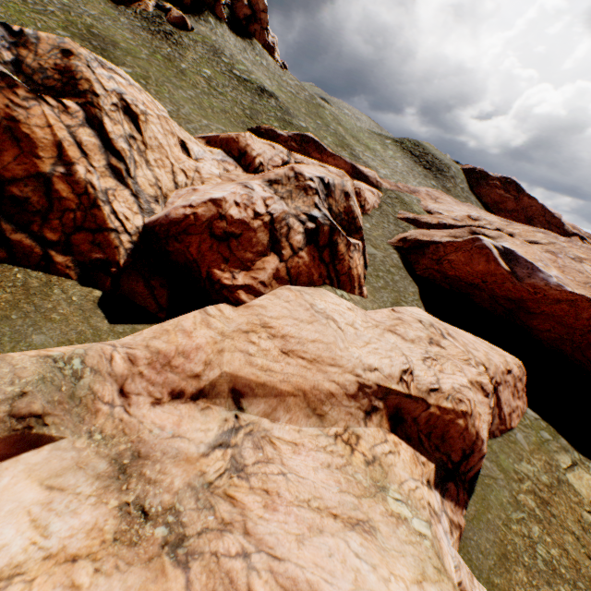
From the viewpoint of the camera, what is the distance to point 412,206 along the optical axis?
38.8m

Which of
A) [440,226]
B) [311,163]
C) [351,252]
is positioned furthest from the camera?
[440,226]

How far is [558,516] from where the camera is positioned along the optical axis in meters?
15.1

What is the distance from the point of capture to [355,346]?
14344 mm

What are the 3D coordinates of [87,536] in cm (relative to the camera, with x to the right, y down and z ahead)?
(-470, 545, 667)

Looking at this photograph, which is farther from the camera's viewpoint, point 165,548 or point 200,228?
point 200,228

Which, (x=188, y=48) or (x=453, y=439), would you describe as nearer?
(x=453, y=439)

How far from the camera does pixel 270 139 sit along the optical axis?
3575 centimetres

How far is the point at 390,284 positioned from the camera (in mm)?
25000

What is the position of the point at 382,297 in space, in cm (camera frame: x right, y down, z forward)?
(685, 18, 2319)

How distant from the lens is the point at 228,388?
443 inches

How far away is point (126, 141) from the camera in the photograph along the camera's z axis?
50.4 feet

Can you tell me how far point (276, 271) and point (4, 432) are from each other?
38.1ft

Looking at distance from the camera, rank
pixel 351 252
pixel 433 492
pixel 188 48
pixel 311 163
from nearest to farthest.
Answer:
pixel 433 492, pixel 351 252, pixel 311 163, pixel 188 48

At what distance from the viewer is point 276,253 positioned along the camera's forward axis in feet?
53.2

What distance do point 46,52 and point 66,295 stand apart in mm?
12317

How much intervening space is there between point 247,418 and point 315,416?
2753mm

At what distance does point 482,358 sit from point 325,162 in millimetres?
27986

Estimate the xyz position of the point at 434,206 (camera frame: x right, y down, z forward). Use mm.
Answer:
(19371, -12421, 41188)

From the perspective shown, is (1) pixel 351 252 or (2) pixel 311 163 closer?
(1) pixel 351 252

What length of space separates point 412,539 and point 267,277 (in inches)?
460

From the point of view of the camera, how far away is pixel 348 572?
240 inches

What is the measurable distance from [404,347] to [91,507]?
13.6 metres
